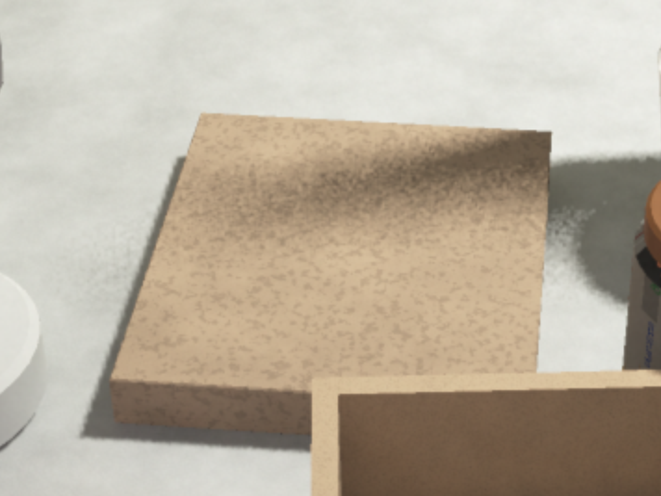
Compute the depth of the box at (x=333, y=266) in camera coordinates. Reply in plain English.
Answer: The range from the camera to the box at (x=333, y=266) is 0.852m.
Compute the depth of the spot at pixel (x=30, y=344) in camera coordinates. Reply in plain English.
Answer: The range from the camera to the spot at pixel (x=30, y=344) is 0.802m.
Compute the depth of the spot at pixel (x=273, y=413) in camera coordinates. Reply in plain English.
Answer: The range from the camera to the spot at pixel (x=273, y=413) is 0.793m.
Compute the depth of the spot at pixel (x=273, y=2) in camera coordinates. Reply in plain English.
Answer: The range from the camera to the spot at pixel (x=273, y=2) is 1.102m.
